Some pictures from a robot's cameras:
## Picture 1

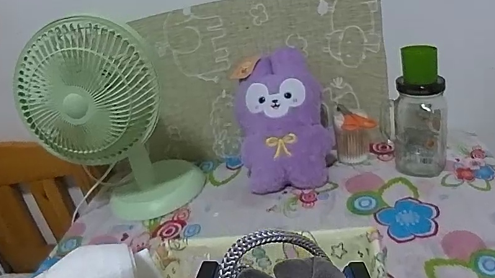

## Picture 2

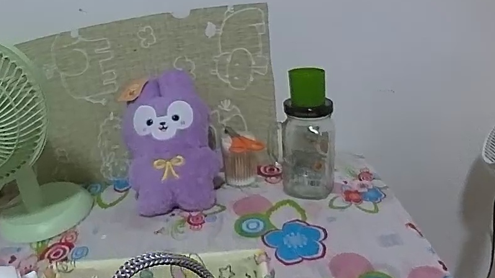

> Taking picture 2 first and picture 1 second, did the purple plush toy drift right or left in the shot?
Right
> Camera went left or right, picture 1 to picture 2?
Right
